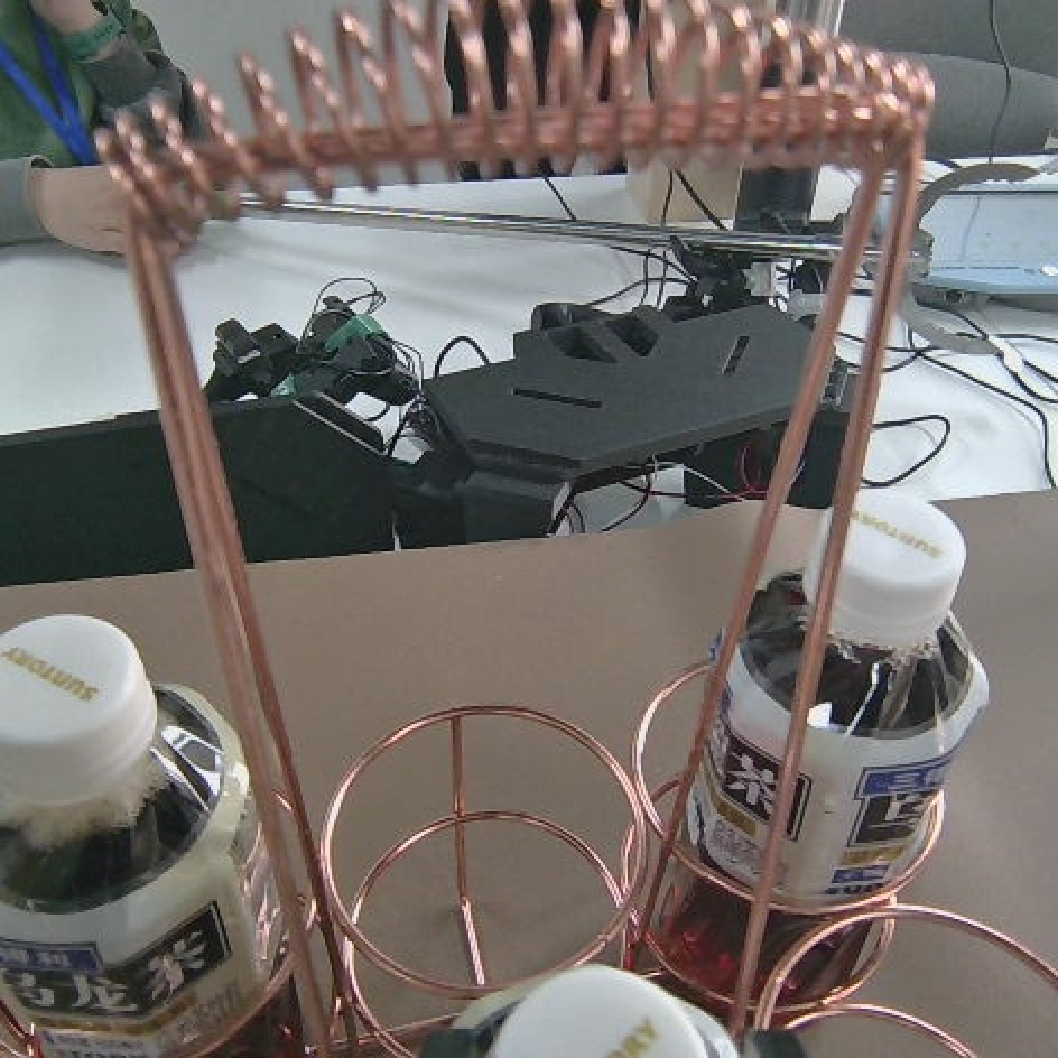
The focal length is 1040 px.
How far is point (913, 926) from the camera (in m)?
0.382
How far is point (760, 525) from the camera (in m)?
0.200
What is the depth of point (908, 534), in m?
0.222
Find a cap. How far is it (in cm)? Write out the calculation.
Pixel: (57, 698)
Endpoints: (28, 624), (92, 797)
Apparent size = √((92 − 28)² + (797 − 624)²) = 184 px
Real size ≈ 3.4 cm
Distance = focal length × real size / apparent size = 1040 × 3.4 / 184 = 19.2 cm
